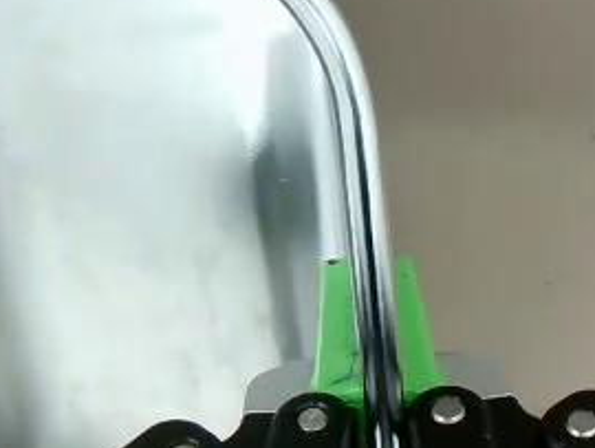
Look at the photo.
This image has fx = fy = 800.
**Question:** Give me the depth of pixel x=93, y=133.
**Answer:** approximately 0.163 m

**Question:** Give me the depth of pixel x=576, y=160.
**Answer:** approximately 0.150 m

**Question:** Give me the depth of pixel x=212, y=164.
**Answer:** approximately 0.162 m

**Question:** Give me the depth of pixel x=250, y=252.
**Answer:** approximately 0.170 m

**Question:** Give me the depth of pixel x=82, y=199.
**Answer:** approximately 0.171 m

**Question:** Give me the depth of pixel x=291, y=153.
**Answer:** approximately 0.159 m

